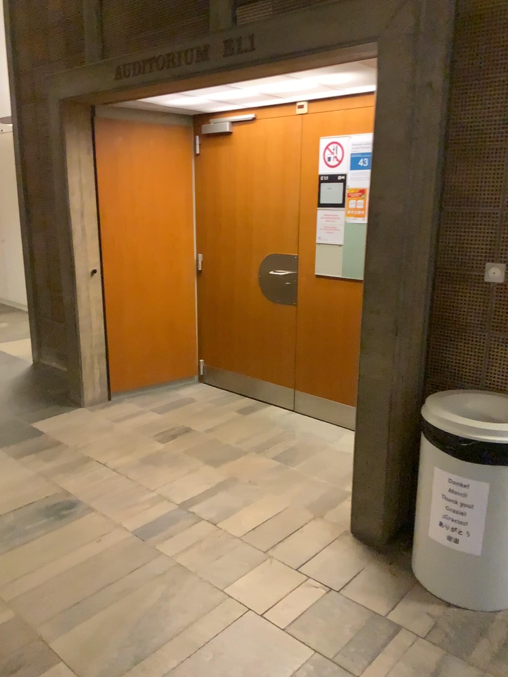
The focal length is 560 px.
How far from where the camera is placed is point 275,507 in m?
2.81

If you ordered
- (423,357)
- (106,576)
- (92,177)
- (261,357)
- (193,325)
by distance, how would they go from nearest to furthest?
(106,576)
(423,357)
(92,177)
(261,357)
(193,325)

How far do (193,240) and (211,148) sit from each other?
727 millimetres

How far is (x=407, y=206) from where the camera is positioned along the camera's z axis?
90.1 inches

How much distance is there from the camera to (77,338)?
400 centimetres

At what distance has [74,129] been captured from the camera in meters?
3.68

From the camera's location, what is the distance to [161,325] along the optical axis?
4430mm

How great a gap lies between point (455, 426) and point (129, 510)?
1.61 meters

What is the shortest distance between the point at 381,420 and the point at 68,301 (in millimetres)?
2500

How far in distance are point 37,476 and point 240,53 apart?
241 centimetres

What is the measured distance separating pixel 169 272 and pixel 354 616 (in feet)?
9.64

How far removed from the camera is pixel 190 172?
4352 millimetres

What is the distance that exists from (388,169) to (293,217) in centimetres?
163

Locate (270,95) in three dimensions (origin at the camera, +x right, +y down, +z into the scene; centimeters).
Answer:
(10, -139, 331)

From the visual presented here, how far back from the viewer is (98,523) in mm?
2631

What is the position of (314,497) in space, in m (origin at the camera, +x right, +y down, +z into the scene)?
(0.32, 0.86, 2.91)

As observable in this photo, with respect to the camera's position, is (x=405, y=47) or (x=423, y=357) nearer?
(x=405, y=47)

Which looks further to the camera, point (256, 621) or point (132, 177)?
point (132, 177)

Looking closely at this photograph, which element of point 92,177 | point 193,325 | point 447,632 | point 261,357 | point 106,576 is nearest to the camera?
point 447,632

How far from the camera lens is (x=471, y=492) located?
6.63 ft

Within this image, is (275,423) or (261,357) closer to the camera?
(275,423)

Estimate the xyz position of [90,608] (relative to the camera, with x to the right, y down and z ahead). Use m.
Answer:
(-0.61, 1.03, 2.09)

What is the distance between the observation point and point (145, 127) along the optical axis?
13.1ft
